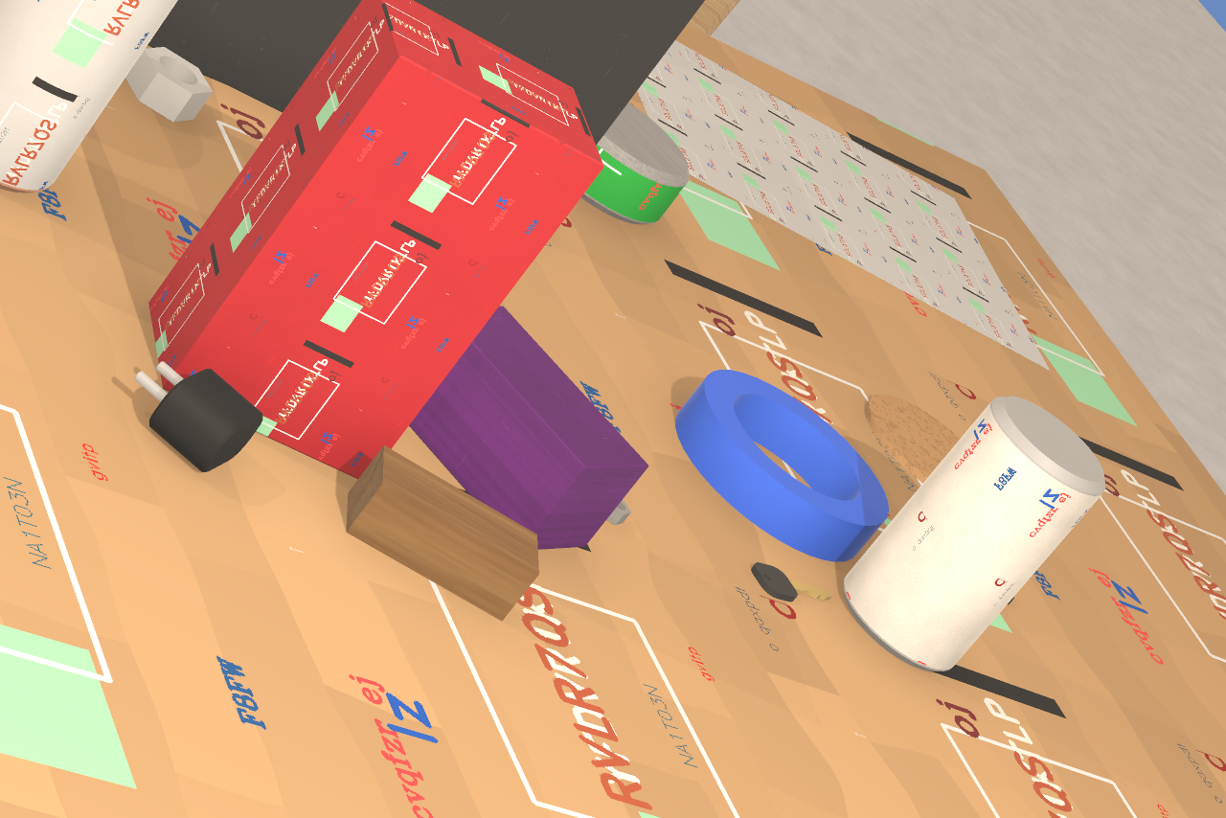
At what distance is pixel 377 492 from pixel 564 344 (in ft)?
1.036

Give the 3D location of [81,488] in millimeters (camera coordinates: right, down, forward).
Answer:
(-194, 29, 1246)

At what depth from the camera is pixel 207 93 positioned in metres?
1.567

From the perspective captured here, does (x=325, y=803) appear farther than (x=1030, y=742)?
No

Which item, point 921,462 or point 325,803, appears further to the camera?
point 921,462

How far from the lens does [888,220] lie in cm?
212.7

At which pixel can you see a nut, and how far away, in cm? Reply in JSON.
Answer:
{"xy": [169, 84], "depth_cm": 155.2}

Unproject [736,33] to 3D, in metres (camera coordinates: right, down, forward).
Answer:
(0.185, -0.564, 5.127)

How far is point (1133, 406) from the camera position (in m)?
2.139

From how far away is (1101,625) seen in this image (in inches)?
70.52

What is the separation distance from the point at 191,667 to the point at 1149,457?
1003 mm

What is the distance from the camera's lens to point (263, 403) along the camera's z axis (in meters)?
1.360

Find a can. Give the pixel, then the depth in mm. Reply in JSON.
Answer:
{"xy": [973, 533], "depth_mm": 1559}

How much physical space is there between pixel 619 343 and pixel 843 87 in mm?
3616

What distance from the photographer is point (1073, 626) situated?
176.5 centimetres

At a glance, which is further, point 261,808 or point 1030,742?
point 1030,742

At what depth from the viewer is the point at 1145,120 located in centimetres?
636.1

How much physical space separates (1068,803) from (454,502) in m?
0.377

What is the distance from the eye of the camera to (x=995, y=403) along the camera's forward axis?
1569 mm
